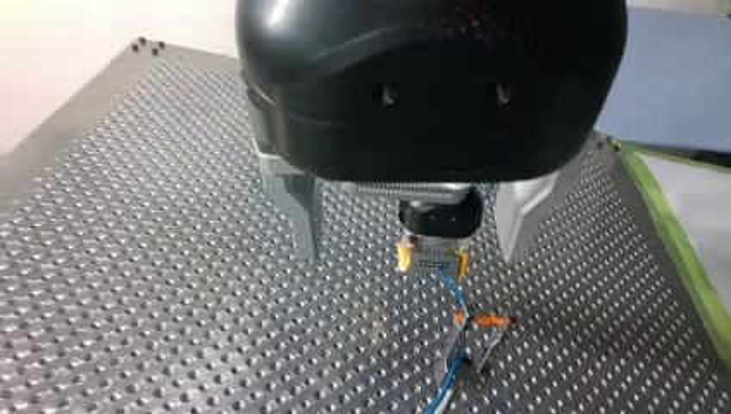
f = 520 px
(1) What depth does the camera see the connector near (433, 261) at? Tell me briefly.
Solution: Depth: 47.4 centimetres.
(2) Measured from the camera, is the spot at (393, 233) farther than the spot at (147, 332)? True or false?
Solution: True
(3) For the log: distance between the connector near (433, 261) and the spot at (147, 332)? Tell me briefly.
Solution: Close to 25.2 centimetres.
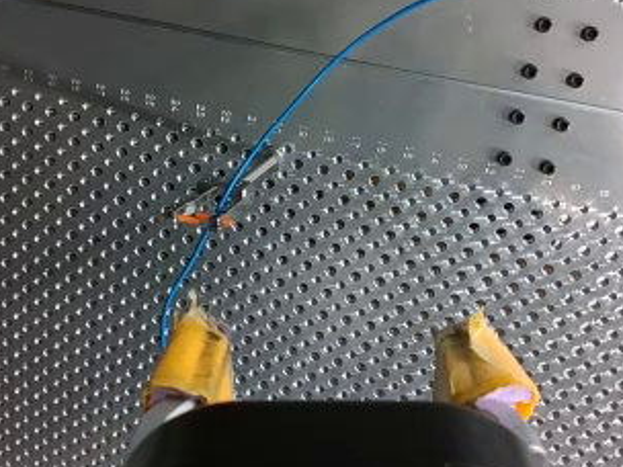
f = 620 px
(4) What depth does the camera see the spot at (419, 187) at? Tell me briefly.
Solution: Depth: 45.8 centimetres.
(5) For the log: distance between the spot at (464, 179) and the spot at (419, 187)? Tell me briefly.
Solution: Close to 3.3 centimetres.
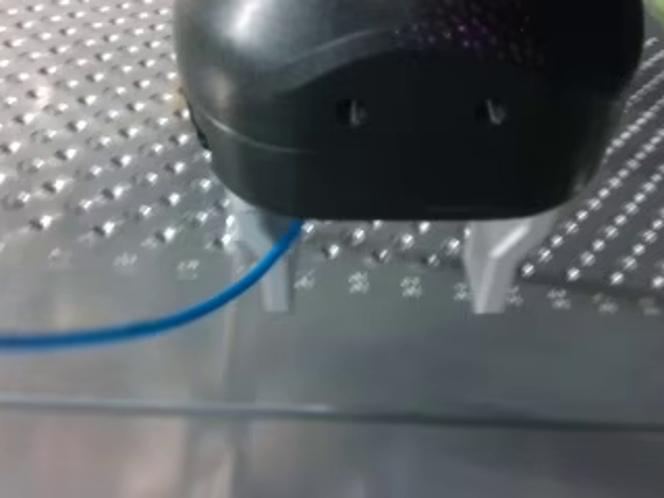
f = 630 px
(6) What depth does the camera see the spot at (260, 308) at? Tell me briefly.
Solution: Depth: 20.6 centimetres.
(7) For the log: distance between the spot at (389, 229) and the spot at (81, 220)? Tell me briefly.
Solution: Close to 11.3 centimetres.
